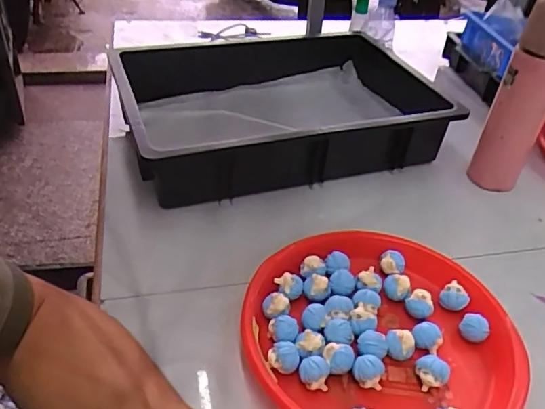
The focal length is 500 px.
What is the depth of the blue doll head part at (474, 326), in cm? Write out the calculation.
Endpoints: (458, 327), (489, 327)
Actual size ~ 3.1 cm
Apparent size = 489 - 458 = 31 px
Depth = focal length * actual size / apparent size = 500 * 3.1 / 31 = 50.0 cm
